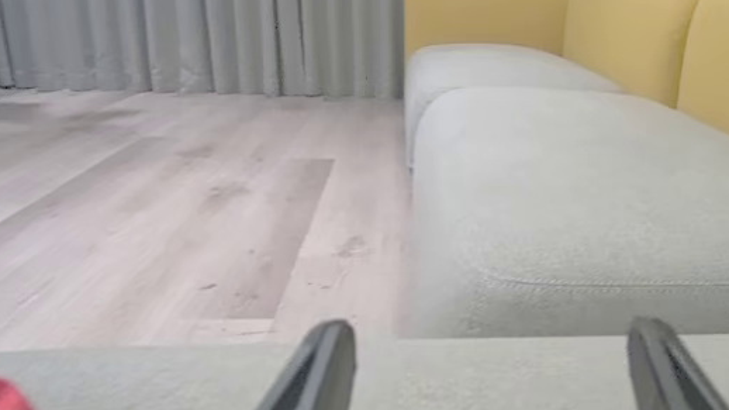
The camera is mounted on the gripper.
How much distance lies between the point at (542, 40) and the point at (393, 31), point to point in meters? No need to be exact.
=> It comes to 1.0 meters.
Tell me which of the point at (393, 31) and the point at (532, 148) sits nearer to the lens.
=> The point at (532, 148) sits closer.
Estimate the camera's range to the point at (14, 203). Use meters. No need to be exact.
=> The camera is 1.9 meters from the point at (14, 203).
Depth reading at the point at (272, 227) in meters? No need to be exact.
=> Roughly 1.7 meters.
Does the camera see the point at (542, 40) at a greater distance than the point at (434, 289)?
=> Yep
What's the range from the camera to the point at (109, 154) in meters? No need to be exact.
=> It's roughly 2.4 meters from the lens.
